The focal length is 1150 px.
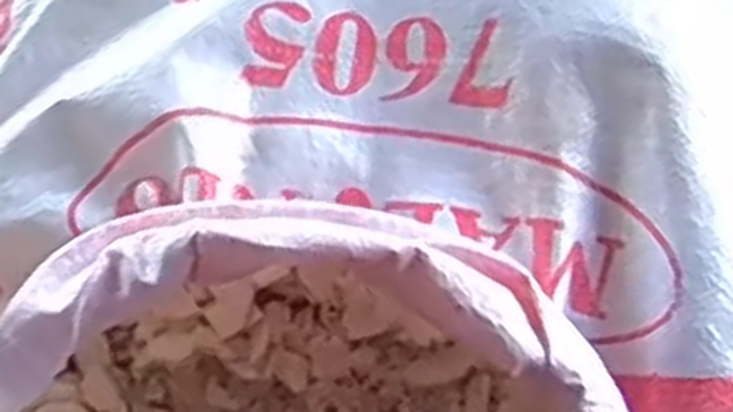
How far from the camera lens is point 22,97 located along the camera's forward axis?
604 mm

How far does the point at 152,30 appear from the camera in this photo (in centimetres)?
58.9

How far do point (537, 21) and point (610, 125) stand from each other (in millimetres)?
63

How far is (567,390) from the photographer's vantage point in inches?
18.82

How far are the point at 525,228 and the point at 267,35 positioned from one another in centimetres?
16.2

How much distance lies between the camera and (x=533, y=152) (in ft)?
1.74

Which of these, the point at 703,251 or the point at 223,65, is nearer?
the point at 703,251

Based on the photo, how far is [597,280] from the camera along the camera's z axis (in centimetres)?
52.4

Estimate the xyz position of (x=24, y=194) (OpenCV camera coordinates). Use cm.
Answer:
(-16.8, -0.6, 56.6)

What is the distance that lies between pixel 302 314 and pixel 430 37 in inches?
6.38

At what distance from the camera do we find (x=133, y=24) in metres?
0.60

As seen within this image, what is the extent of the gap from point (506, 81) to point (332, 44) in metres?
0.09

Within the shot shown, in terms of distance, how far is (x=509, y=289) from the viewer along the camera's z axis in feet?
1.59

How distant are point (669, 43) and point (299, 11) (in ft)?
0.60

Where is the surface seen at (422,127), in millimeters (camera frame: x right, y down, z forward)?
(27, -38, 557)

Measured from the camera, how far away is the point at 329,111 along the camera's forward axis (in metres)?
0.57

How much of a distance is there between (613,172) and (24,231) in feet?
0.94

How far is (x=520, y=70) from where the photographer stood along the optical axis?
1.786 ft

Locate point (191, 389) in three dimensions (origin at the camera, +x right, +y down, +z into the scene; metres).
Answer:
(-0.096, 0.100, 0.635)
